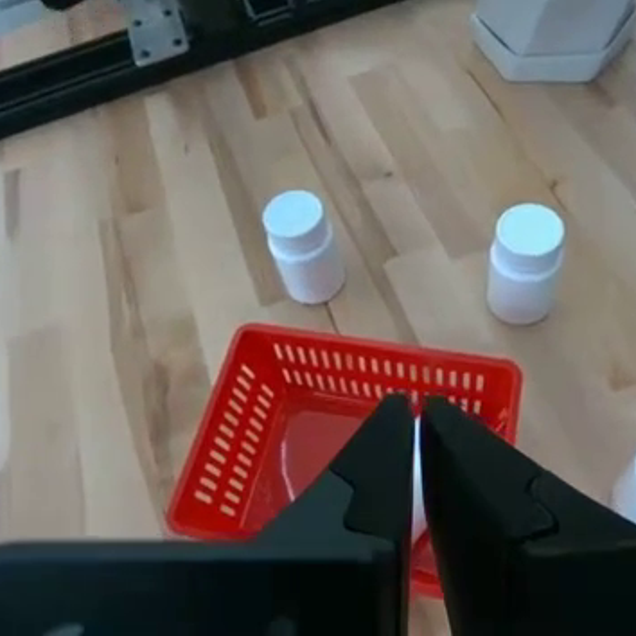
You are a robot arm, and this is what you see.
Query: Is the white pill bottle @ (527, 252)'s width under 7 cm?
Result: yes
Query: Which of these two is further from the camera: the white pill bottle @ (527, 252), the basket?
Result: the basket
